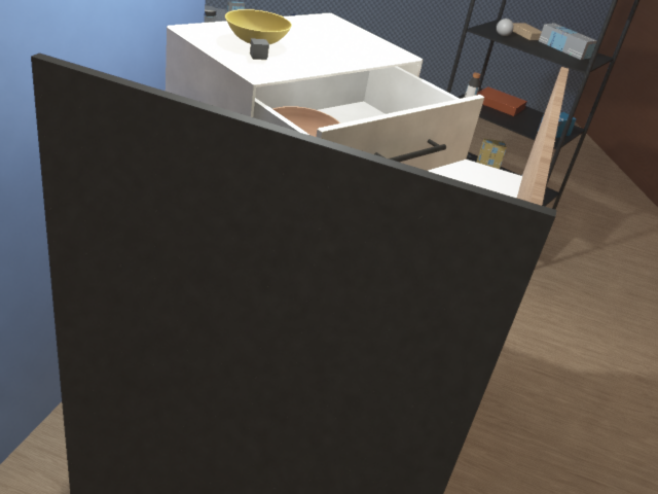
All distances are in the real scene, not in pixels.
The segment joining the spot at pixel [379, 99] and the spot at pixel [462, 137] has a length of 0.26 m.
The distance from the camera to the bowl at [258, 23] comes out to 1.38 m.
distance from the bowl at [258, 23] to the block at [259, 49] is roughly 0.16 m
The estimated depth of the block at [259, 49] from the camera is 1.25 m.
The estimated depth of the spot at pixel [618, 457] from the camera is 2.25 m.
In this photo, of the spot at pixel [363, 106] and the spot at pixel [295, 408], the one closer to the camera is the spot at pixel [295, 408].
